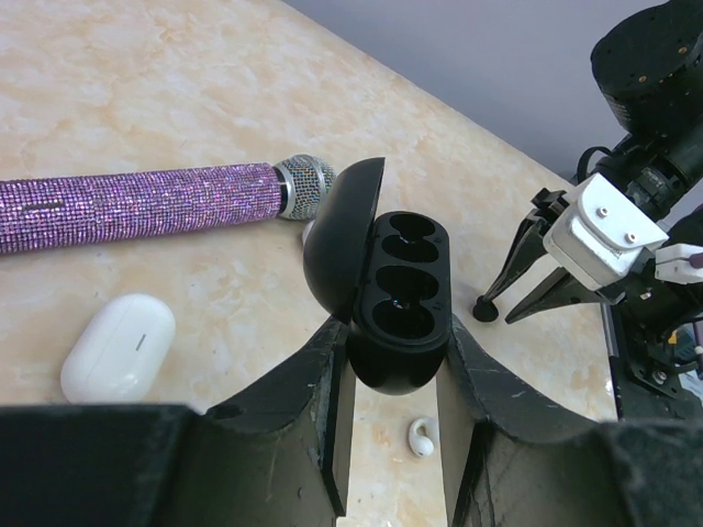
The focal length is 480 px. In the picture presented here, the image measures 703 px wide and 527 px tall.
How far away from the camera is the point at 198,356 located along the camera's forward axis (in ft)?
0.92

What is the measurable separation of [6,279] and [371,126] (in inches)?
14.87

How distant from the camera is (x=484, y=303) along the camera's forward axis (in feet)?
1.30

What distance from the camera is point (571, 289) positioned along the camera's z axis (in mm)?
325

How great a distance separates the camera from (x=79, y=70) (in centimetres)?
39.4

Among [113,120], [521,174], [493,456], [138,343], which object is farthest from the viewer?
[521,174]

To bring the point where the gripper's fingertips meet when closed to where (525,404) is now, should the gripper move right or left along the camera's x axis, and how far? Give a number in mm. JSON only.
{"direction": "right", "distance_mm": 18}

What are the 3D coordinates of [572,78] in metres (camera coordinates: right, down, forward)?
(0.321, -0.269, 0.658)

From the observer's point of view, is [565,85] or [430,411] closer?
[430,411]

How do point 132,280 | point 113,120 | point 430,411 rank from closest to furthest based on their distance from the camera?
point 132,280, point 430,411, point 113,120

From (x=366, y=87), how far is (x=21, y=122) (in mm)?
375

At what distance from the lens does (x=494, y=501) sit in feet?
0.24

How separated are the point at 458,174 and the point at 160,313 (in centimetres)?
39.3

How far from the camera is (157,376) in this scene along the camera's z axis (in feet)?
0.86

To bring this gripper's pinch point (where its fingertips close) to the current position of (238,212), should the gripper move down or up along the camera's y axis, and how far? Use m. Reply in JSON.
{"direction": "up", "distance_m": 0.054}

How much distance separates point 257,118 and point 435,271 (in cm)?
37.3

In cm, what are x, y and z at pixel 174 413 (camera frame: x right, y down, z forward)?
(-1.4, 1.2, 3.9)

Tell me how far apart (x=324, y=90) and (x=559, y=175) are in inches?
16.91

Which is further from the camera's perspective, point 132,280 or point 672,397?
point 672,397

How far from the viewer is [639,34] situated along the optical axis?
0.25 m

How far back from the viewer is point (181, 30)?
19.52 inches

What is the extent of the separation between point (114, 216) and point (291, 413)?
244mm

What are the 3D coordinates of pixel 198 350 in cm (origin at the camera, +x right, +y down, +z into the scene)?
(-8.7, 5.0, 28.2)

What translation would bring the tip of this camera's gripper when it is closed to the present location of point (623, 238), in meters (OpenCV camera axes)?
(0.127, -0.032, 0.085)

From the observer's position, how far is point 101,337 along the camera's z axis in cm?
24.2

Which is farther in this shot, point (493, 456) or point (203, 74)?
point (203, 74)

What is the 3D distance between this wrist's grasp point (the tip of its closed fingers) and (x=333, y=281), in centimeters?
4.6
